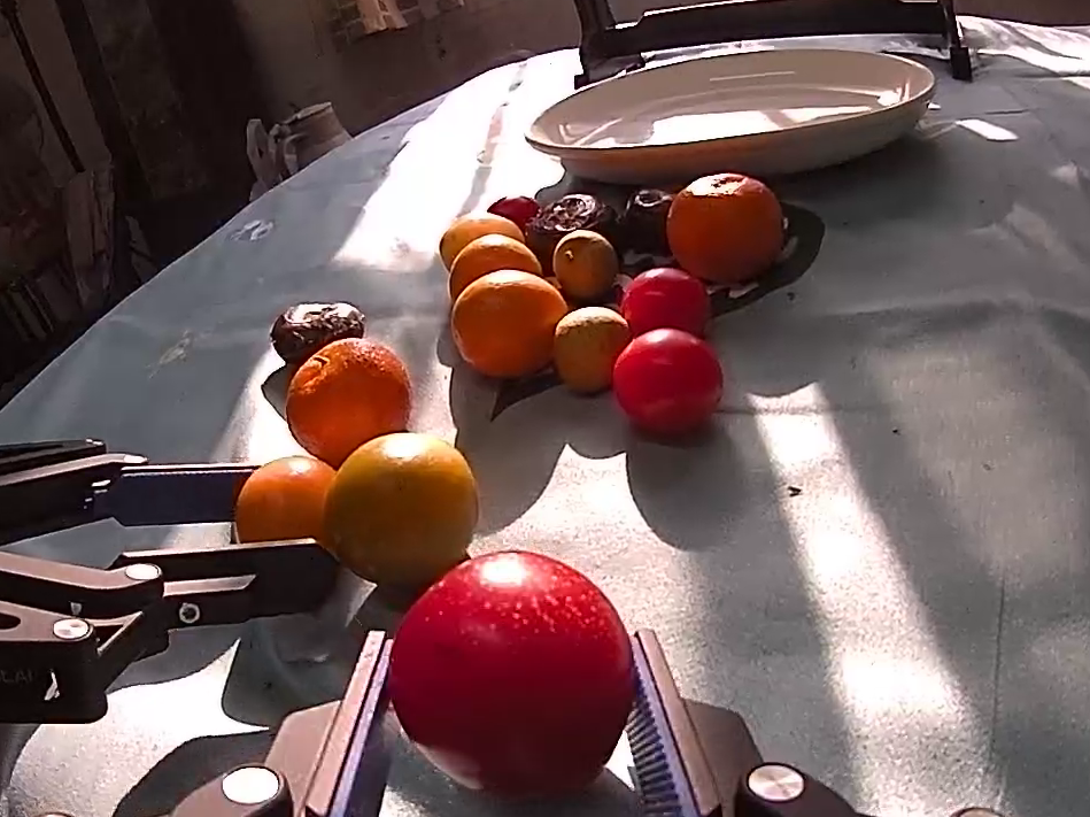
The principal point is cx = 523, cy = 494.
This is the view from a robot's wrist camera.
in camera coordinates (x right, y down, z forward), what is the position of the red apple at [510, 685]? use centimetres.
(-0.1, 2.9, 9.5)
